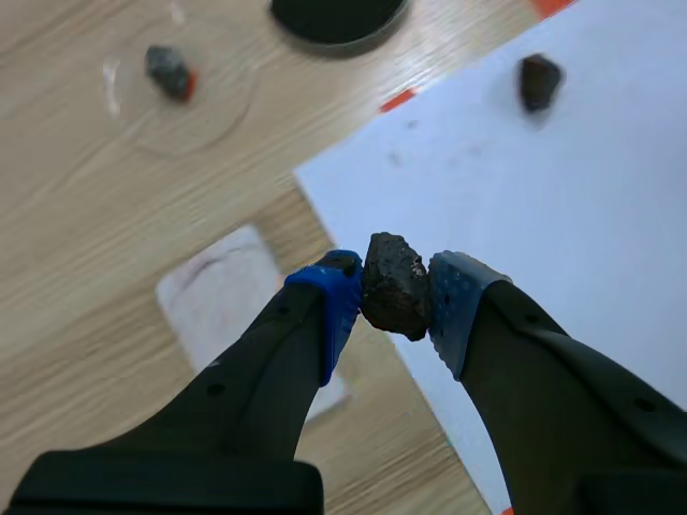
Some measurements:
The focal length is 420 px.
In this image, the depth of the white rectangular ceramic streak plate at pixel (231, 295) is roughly 206mm.
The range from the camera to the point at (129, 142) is 233mm.
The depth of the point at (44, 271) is 229mm.
